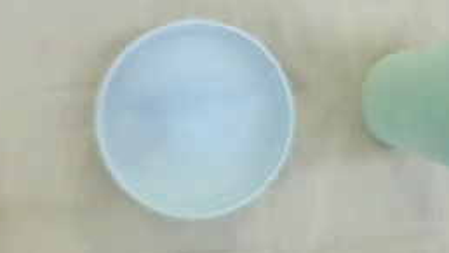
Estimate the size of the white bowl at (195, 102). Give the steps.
Real size ≈ 12.6 cm
Edge pixels: (194, 21), (194, 218)
Size in the image = 218 − 21 = 197 px
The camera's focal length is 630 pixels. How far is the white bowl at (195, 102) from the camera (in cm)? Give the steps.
Distance from the camera = focal length × real size / size in the image = 630 × 12.6 / 197 = 40.3 cm
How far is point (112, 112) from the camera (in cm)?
39.3
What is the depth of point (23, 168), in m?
0.383
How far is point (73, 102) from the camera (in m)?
0.390
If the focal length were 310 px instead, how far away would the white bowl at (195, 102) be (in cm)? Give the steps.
Distance from the camera = focal length × real size / size in the image = 310 × 12.6 / 197 = 19.8 cm
